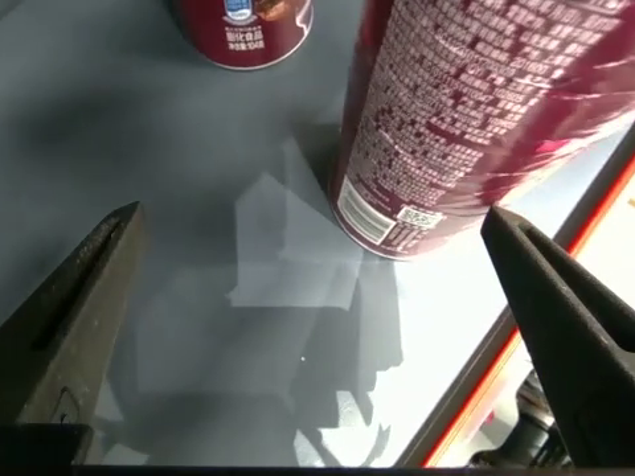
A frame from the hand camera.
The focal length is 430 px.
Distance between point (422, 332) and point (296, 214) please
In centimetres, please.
7.5 cm
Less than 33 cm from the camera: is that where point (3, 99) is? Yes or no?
yes
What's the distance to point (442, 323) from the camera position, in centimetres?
19.0 cm
